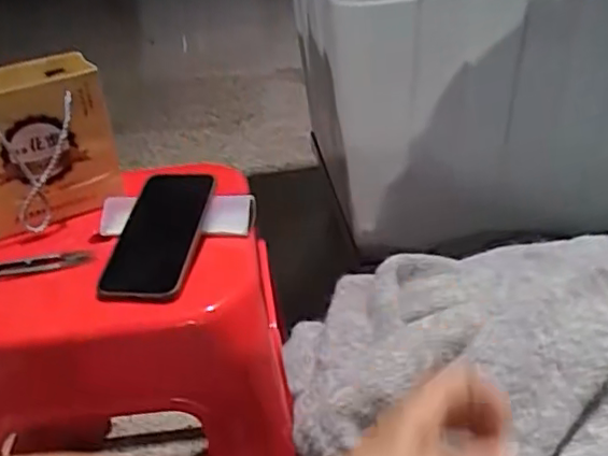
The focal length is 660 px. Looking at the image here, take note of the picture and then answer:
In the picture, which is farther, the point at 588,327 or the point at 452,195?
the point at 452,195

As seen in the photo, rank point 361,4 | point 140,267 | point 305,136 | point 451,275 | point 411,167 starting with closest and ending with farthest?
point 140,267 → point 451,275 → point 361,4 → point 411,167 → point 305,136

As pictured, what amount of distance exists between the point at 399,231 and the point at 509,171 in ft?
0.701

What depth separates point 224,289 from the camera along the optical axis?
0.559 meters

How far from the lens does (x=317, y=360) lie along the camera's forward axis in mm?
659

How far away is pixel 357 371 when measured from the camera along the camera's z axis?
1.944 feet

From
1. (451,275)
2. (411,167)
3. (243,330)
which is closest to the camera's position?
(243,330)

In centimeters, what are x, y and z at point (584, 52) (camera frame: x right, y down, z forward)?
(36.5, -22.9, 88.6)

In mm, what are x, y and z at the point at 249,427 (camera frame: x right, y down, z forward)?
(-47, 172, 567)

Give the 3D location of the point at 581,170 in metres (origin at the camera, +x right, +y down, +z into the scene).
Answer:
(0.427, -0.089, 1.047)

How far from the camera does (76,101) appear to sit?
2.015 feet

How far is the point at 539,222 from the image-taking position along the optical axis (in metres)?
1.121

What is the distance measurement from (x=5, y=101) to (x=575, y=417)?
58.1cm

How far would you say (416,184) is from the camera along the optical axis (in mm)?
1113

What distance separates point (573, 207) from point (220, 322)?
2.468 ft

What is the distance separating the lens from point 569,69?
90.8cm

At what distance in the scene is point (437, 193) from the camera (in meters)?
1.116

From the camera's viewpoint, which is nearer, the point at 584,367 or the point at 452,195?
the point at 584,367

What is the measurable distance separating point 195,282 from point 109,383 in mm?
112

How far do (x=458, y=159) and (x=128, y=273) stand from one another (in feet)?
2.059

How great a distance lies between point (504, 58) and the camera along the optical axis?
2.907 ft

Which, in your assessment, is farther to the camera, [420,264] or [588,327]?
[420,264]

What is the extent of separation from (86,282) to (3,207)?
4.49 inches
